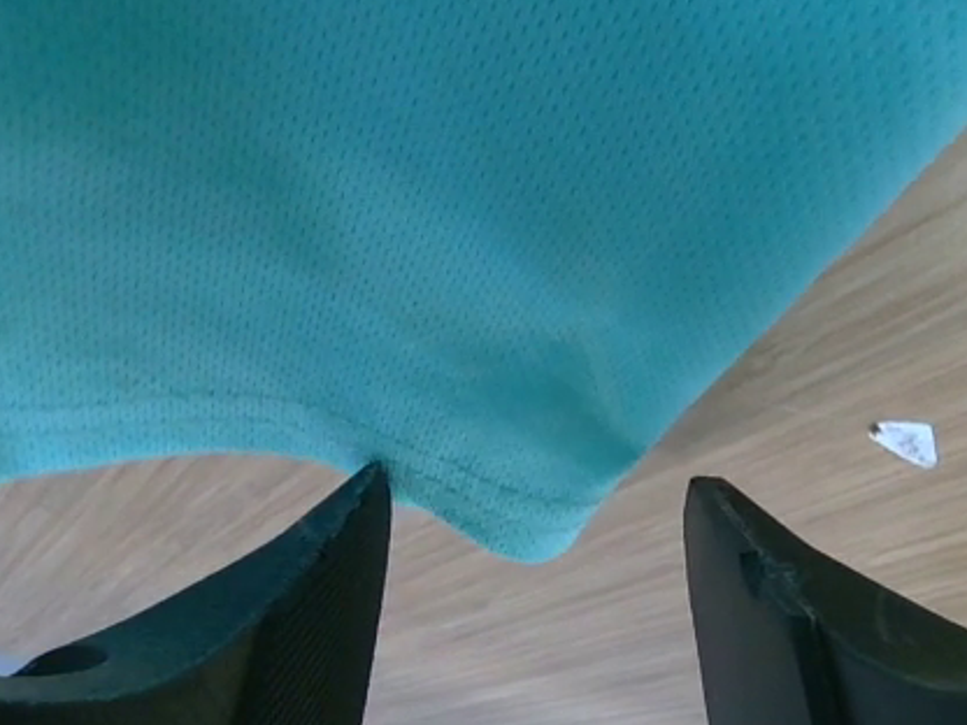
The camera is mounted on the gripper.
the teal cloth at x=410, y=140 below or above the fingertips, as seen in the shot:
above
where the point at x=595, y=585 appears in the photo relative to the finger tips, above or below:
below
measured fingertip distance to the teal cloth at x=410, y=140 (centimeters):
6.8
